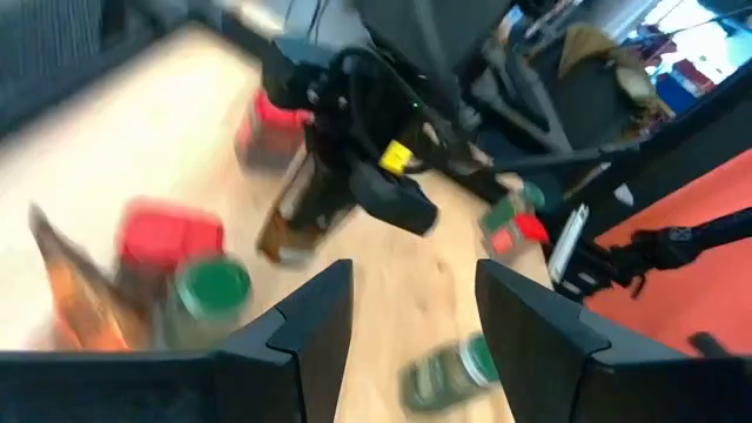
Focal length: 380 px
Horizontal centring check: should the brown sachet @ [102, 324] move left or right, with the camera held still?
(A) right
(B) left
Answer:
A
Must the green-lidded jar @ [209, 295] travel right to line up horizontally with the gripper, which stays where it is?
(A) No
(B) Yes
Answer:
B
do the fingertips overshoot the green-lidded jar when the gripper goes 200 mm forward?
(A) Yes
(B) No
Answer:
A
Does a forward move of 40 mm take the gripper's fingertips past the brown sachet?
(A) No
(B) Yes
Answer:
A
